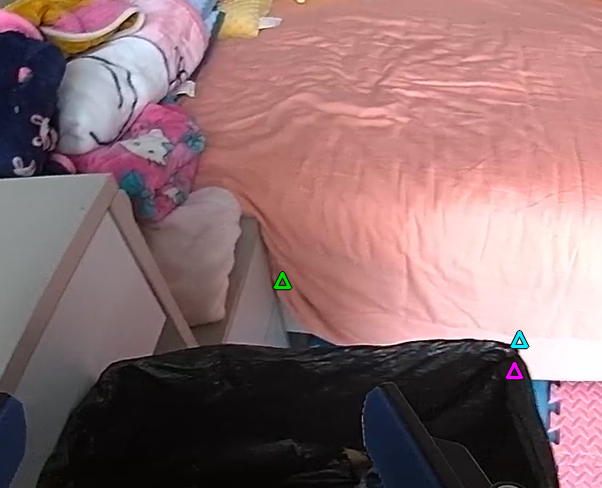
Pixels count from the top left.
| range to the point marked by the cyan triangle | 0.835m |
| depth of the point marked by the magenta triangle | 0.301m |
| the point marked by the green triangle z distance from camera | 0.855m |
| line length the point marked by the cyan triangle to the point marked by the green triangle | 0.438m |
